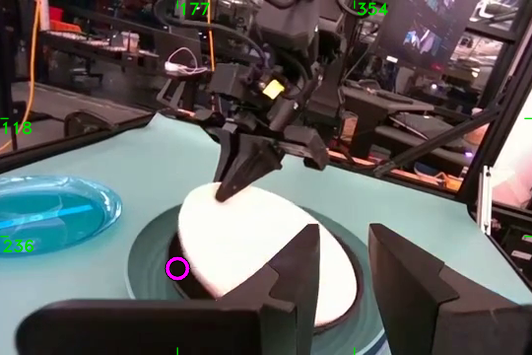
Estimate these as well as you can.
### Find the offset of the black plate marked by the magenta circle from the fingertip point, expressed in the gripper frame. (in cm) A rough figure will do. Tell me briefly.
13 centimeters left, 11 centimeters down and 14 centimeters forward in the gripper frame.

